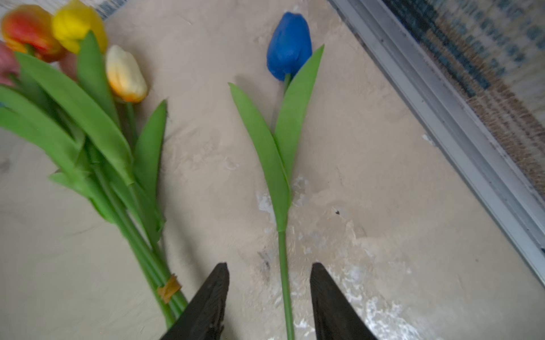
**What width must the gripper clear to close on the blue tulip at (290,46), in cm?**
3.0 cm

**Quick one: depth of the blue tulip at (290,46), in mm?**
130 mm

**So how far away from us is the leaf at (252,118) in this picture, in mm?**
144 mm

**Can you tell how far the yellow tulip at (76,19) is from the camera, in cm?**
15.3 cm

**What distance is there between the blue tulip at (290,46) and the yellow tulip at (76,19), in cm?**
17.3 cm

